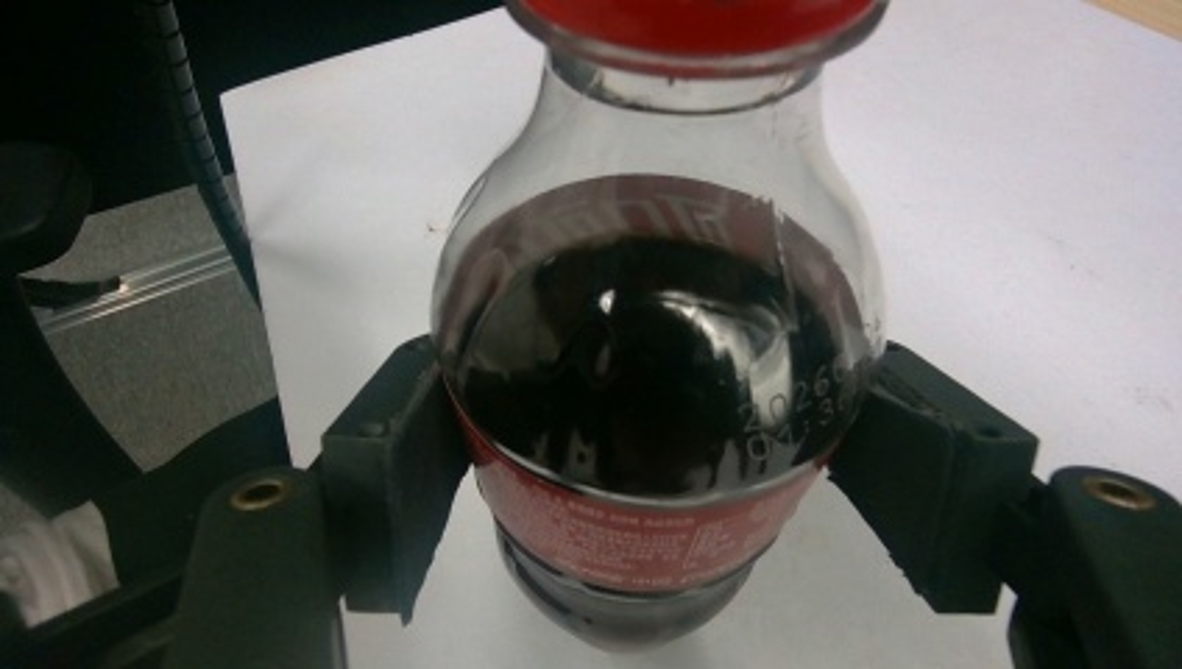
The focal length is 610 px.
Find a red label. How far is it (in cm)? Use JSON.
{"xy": [628, 547], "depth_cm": 8.0}
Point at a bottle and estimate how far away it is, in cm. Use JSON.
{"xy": [659, 299], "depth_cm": 6.7}
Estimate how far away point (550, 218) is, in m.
0.069
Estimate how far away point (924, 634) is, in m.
0.167
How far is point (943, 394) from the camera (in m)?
0.081
